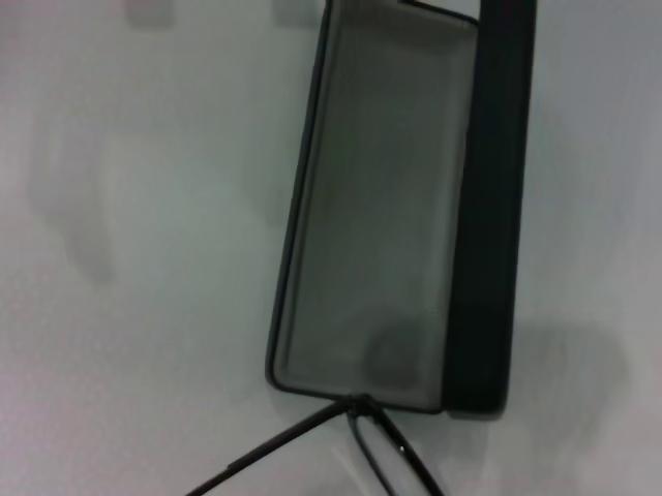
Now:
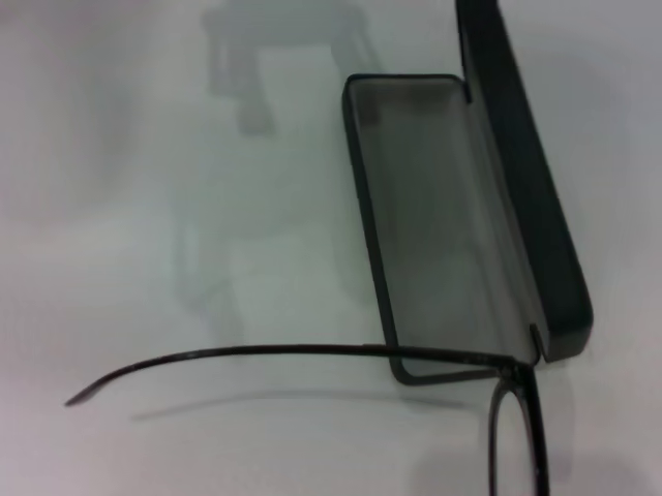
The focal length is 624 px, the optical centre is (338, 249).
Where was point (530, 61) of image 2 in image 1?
out of view
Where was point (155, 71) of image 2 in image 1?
out of view
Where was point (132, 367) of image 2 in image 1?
out of view
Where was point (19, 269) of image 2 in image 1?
out of view
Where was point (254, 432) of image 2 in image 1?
[147, 432]
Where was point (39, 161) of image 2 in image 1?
out of view
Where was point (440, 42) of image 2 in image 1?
out of view
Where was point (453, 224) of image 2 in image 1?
[426, 190]
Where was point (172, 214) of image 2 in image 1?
[64, 143]
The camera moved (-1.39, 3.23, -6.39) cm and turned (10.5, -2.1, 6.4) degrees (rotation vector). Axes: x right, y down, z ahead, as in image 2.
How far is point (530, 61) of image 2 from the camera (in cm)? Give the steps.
Match in image 1: out of view, so can't triangulate
Depth ≈ 39.6 cm
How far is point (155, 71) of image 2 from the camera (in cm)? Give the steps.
Match in image 1: out of view, so can't triangulate
Depth ≈ 33.4 cm
